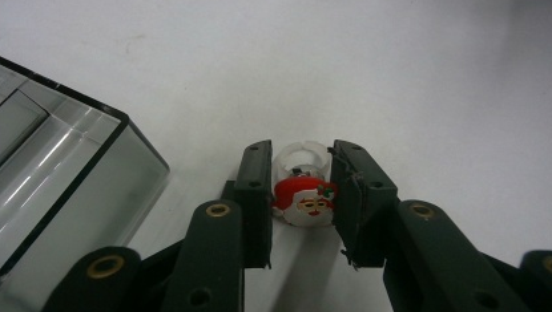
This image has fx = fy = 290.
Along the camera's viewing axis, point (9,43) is 14.8 cm out.
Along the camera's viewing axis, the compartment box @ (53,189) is 11.3 cm out.
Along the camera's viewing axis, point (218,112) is 12.8 cm out.
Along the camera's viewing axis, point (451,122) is 12.3 cm out.
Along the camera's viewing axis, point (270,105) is 12.9 cm out.
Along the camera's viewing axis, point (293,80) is 13.5 cm out.
